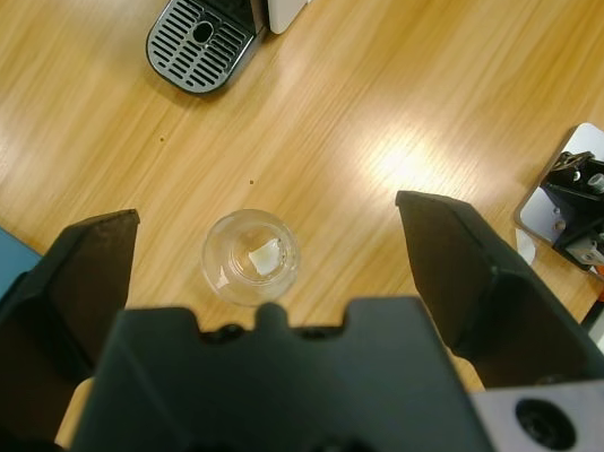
Tell me the width of the slotted metal drip tray located at (195, 46) in the real world. Tell me briefly.
Answer:
About 3.2 inches.
Say the depth of the slotted metal drip tray located at (195, 46). Tell me briefly.
Answer:
11.8 inches, roughly.
